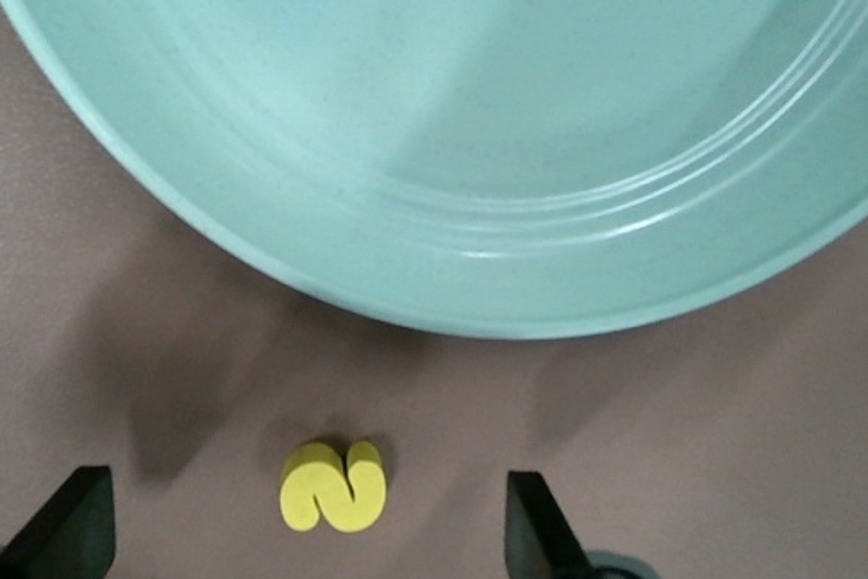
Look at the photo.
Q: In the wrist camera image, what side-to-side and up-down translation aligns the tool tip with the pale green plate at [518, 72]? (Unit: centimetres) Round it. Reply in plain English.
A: Move 4 cm to the right and 10 cm up.
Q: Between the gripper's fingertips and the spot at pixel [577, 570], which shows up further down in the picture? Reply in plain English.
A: The spot at pixel [577, 570] is further down in the picture.
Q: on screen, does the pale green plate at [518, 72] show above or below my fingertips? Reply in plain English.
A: In the picture, the pale green plate at [518, 72] is above the fingertips.
